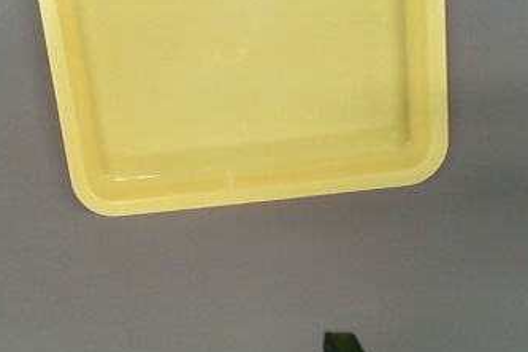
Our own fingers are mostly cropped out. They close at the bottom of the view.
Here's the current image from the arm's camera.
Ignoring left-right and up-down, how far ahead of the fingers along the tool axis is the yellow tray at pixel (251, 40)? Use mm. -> 389 millimetres
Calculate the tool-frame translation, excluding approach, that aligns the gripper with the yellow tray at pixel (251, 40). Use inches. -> Right: 2.7 inches / up: 3.4 inches
